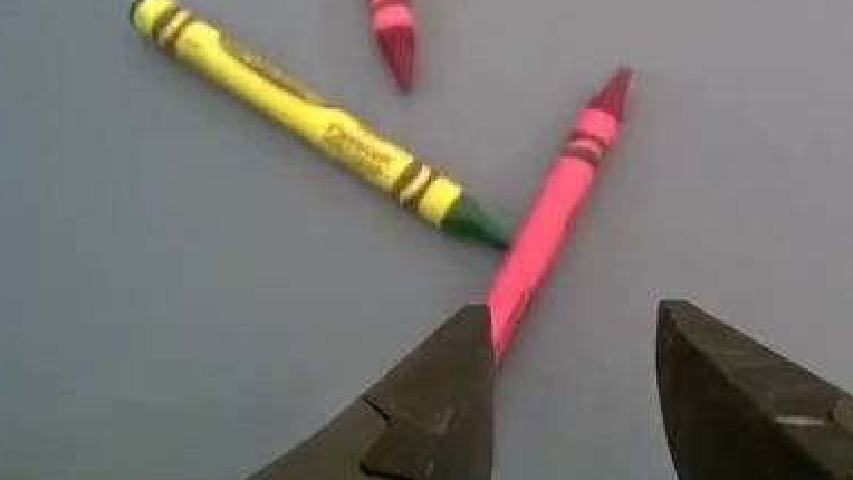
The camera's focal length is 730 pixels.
sideways move to the yellow-green crayon located at 309,114:
Left by 1.9 in.
remaining stroke from the fingertips to the pink crayon located at 557,206:
1.5 in.
the yellow-green crayon located at 309,114 ahead of fingertips along the gripper's axis:
1.9 in.
